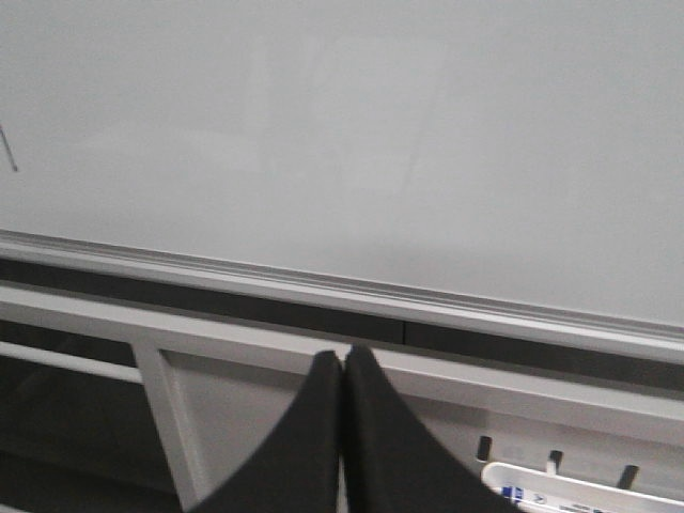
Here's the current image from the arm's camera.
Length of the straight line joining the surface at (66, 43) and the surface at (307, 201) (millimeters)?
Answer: Approximately 132 millimeters.
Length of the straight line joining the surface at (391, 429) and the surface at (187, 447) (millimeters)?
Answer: Approximately 366 millimeters.
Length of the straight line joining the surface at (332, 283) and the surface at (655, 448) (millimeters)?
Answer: Approximately 193 millimeters.
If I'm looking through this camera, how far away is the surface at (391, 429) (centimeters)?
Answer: Its depth is about 8.0 centimeters.
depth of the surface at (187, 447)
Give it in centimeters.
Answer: About 40.0 centimeters.
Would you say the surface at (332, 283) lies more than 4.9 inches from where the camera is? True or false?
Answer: True.
